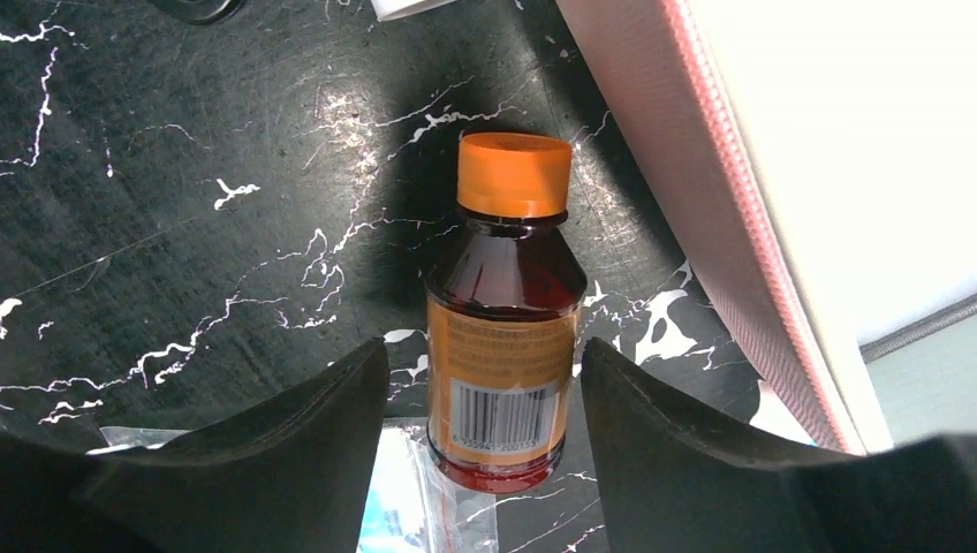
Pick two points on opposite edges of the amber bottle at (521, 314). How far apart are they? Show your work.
Real span ≈ 3.8 cm
Opposite edges: (428, 301), (578, 323)
Apparent span = √((578 - 428)² + (323 - 301)²) = 152 px
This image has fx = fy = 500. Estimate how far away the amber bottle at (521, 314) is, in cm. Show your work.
Distance from the camera = focal length × real span / apparent span = 500 × 3.8 / 152 = 12.5 cm
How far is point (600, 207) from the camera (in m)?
0.157
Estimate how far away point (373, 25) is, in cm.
13.4
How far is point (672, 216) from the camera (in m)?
0.138
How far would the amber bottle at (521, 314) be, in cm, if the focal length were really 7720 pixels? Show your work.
Distance from the camera = focal length × real span / apparent span = 7720 × 3.8 / 152 = 193.0 cm
